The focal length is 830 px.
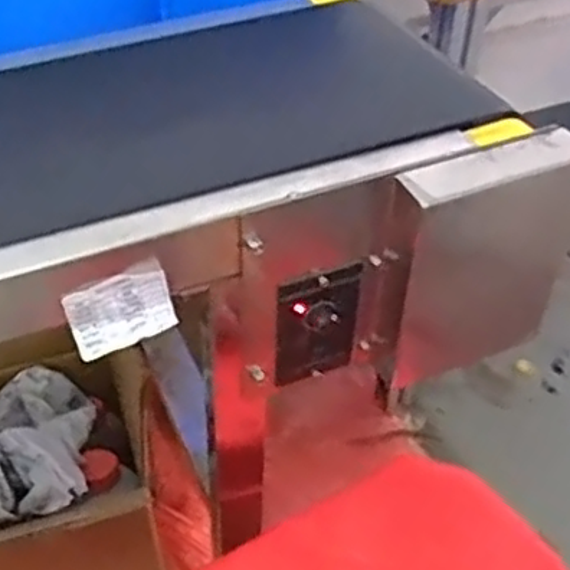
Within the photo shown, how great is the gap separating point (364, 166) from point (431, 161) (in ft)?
0.133

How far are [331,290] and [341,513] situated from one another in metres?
0.192

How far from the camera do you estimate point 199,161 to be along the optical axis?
69.4cm

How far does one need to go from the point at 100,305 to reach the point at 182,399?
30.2 cm

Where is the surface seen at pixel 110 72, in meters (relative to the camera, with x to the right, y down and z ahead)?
(-0.140, -0.170, 0.646)

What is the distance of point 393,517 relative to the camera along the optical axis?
636 mm

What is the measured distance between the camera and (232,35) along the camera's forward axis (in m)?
0.667

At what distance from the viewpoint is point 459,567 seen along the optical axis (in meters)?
0.618

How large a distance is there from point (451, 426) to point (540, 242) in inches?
14.49

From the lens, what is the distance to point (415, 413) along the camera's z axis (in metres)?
1.330

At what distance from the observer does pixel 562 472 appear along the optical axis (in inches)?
51.65

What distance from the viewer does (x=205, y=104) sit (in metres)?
0.682

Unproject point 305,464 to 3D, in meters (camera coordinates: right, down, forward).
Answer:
(0.027, 0.256, 1.207)

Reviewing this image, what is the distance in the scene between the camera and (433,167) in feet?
1.661

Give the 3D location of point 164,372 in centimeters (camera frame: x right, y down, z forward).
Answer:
(-11.5, 8.2, 78.3)

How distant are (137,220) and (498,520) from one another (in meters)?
0.378

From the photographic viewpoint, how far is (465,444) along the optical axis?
1.330 metres
